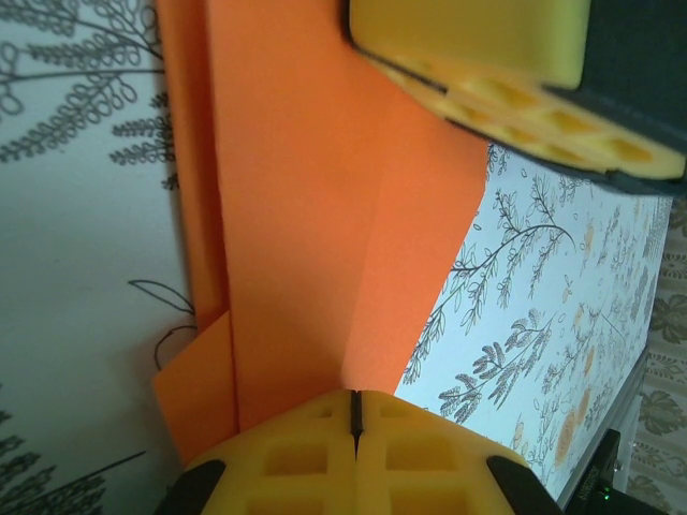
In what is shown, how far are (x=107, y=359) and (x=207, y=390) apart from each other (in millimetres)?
17

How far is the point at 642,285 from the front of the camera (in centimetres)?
42.6

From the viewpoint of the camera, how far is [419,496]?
5.9cm

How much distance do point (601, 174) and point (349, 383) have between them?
0.072 metres

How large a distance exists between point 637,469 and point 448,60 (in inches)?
29.33

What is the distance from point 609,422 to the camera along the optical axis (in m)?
0.412

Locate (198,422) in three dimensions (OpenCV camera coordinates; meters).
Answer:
(-0.024, 0.027, 0.068)

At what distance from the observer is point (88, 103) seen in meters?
0.050

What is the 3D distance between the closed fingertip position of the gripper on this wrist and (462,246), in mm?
60

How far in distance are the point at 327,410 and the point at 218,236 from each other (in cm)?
4.0

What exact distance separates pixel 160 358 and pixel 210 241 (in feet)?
0.063

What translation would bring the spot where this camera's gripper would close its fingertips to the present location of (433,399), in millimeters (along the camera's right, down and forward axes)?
(25, 9, 35)

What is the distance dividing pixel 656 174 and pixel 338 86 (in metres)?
0.059

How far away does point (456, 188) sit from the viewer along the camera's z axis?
0.369 ft

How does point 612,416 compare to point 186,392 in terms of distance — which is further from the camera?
point 612,416

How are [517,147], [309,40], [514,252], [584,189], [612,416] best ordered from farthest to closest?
[612,416], [584,189], [514,252], [517,147], [309,40]

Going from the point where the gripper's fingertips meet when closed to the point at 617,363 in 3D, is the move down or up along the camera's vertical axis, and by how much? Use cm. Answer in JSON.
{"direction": "down", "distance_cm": 6.5}

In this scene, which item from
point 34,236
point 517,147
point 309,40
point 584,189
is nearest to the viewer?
point 34,236

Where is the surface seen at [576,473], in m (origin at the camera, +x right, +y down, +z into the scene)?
(0.185, 0.174, 0.334)

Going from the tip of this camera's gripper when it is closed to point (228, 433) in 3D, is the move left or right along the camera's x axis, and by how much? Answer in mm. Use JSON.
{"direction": "left", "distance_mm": 23}

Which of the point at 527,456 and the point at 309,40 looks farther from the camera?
the point at 527,456

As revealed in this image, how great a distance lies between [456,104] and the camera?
3.33 inches

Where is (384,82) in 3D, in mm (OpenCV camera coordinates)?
(8, -36, 85)

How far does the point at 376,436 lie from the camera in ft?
0.232

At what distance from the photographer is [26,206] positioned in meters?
0.048

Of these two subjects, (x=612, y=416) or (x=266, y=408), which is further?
(x=612, y=416)

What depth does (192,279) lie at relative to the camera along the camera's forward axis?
64 mm
